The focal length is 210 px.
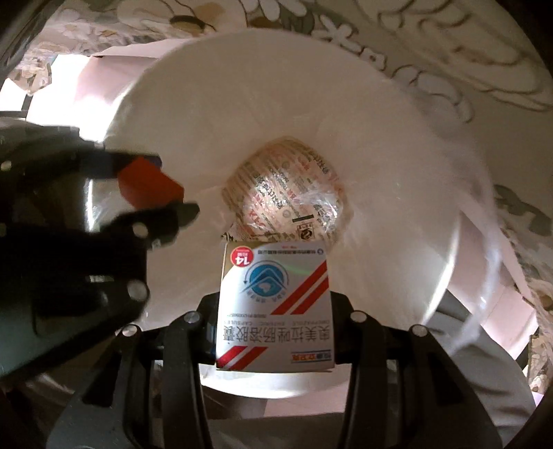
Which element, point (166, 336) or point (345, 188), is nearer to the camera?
point (166, 336)

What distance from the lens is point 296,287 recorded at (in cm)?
7.8

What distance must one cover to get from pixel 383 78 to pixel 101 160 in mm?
148

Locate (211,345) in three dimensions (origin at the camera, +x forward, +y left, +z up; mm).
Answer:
(67, 23, -44)

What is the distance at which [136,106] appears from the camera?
11.1cm

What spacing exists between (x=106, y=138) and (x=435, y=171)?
0.680 feet

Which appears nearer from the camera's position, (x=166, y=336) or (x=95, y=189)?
(x=166, y=336)

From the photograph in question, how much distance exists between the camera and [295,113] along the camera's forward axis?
182 mm

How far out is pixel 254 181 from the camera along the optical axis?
369mm

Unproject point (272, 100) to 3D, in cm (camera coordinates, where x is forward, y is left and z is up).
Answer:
(16.6, 0.1, 11.3)

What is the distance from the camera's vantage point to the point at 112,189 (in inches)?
5.26

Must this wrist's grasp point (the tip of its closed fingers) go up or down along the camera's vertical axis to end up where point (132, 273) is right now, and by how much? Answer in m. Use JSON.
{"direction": "up", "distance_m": 0.020}

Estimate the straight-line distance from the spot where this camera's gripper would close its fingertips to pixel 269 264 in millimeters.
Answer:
50

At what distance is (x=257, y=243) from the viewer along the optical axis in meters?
0.089

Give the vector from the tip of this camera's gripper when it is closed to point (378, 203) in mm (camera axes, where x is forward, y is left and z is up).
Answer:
(43, -92, 57)

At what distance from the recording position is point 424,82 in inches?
2.32

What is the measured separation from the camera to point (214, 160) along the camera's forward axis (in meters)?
0.266

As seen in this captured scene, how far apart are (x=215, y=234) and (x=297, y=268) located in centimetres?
22.0

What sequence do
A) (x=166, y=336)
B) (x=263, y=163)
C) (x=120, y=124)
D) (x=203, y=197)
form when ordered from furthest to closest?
(x=263, y=163), (x=203, y=197), (x=120, y=124), (x=166, y=336)

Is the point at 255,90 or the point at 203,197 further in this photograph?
the point at 203,197

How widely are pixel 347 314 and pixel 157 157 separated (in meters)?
0.142

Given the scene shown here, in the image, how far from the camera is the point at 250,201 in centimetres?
37.6

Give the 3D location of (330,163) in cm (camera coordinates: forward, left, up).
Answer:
(31.2, -8.8, 9.7)

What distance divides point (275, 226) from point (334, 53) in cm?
31.5

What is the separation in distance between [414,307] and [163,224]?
142mm

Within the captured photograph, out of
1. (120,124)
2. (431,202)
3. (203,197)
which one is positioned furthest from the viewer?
(203,197)

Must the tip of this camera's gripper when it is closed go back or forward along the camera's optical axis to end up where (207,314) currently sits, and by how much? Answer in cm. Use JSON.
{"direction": "back", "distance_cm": 5.0}
